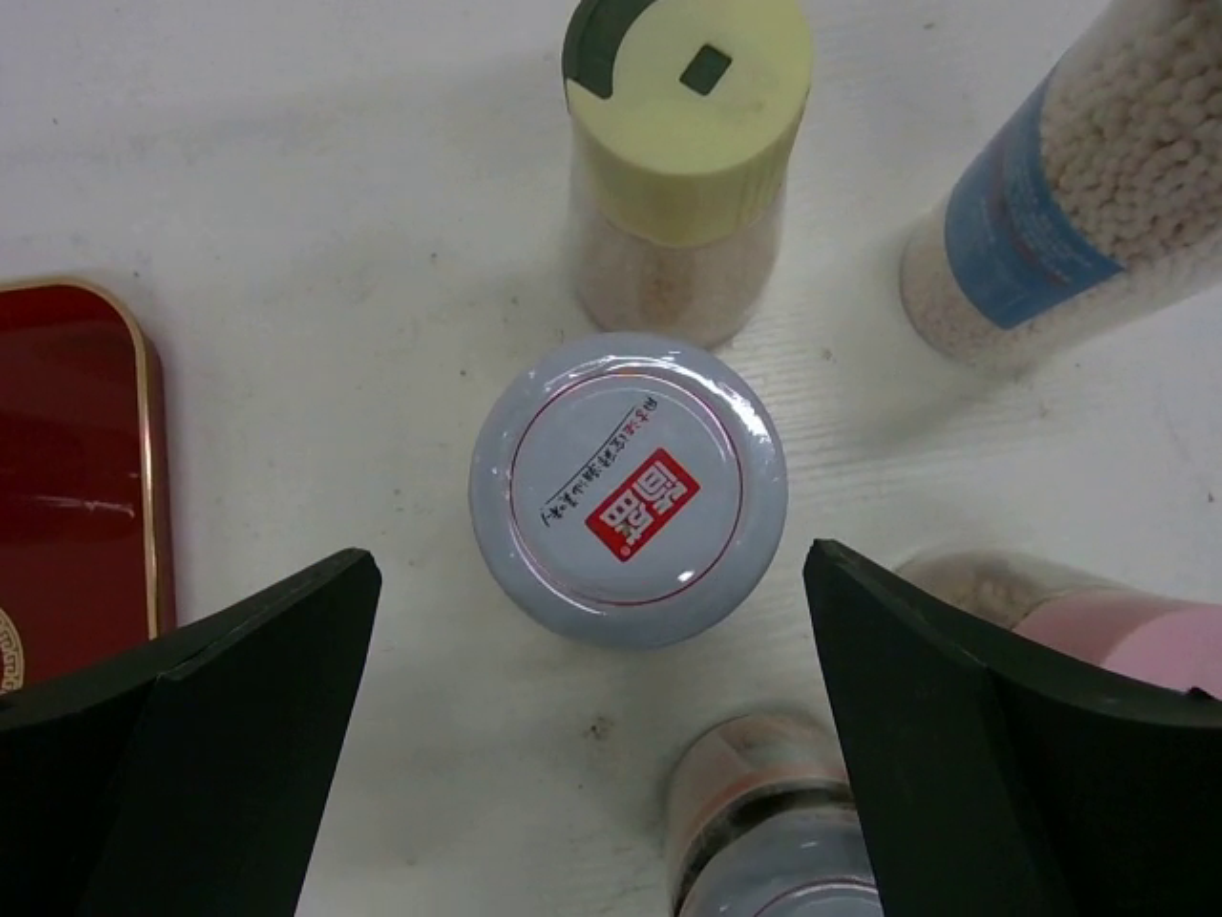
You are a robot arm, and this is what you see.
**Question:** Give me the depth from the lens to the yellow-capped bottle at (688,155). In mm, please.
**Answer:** Approximately 137 mm.

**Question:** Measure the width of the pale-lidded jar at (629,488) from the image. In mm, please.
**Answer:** Probably around 61 mm.

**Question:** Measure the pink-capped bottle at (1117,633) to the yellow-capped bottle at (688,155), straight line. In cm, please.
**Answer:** Best guess: 11.3 cm.

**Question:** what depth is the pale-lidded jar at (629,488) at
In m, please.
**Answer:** Its depth is about 0.143 m.

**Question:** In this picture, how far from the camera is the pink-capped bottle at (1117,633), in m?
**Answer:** Roughly 0.128 m from the viewpoint.

